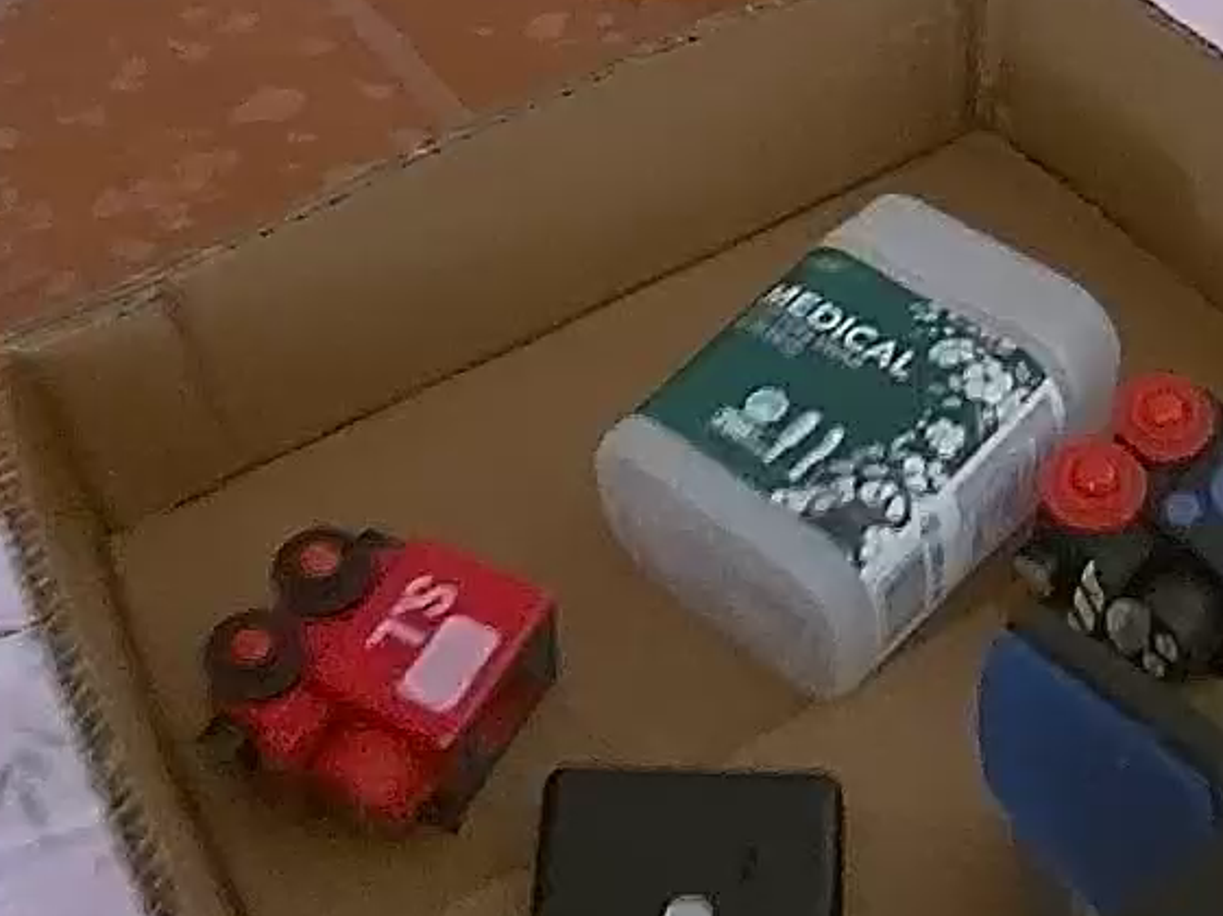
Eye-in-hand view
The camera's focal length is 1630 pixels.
Prompt: If the robot turns its camera a little to the left, does the red toy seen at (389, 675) move toward the middle of the view?
Response: Yes.

Prompt: If a hand at the photo's centre retreats from the red toy, does it go left or right?
Response: Right.

Prompt: If the image were rotated by four quarter turns, would the cardboard box seen at (426, 350) sit on the right or left?
Response: Left.

